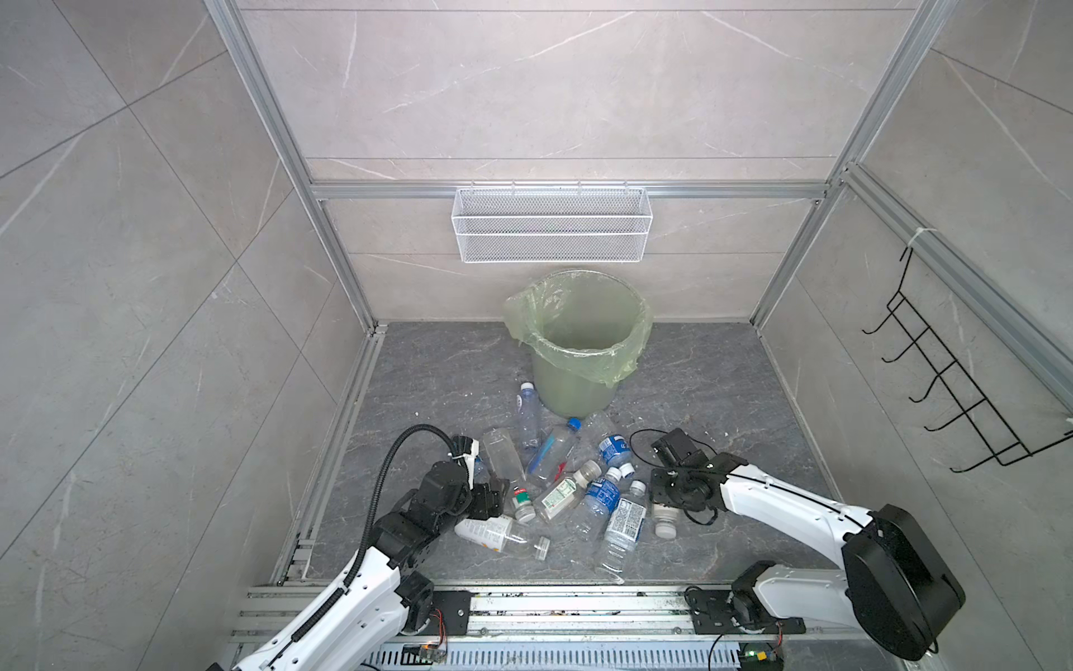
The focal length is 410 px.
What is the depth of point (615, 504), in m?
0.833
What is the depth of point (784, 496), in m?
0.535
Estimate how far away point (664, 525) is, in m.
0.824
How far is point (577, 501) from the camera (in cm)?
85.0
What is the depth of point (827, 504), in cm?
50.0
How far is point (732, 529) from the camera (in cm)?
85.3
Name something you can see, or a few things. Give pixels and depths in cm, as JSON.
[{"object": "grey mesh waste bin", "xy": [570, 393], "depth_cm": 97.1}, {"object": "white wire mesh shelf", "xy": [548, 230], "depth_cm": 95.3}, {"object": "black wire hook rack", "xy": [918, 334], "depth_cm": 73.9}, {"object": "green plastic bin liner", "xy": [583, 319], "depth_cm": 101.5}, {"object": "purple Ganten water bottle", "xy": [528, 406], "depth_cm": 102.8}, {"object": "clear bottle blue cap", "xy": [556, 444], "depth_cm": 95.7}]
